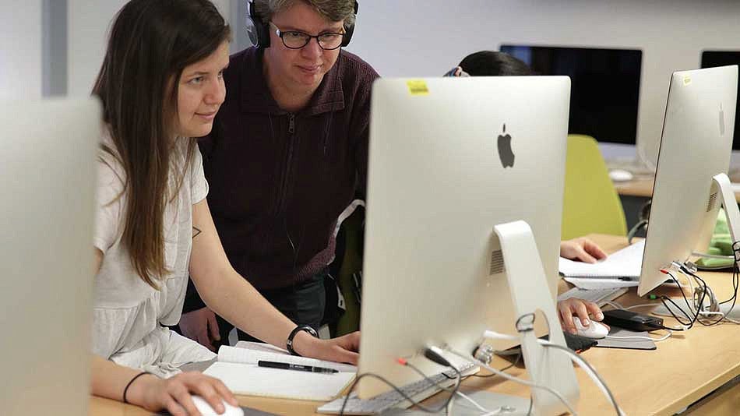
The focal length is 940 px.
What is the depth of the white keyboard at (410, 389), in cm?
131.2
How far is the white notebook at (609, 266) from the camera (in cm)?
222.9
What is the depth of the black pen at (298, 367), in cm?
146.1
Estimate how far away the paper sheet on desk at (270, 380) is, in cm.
141.8
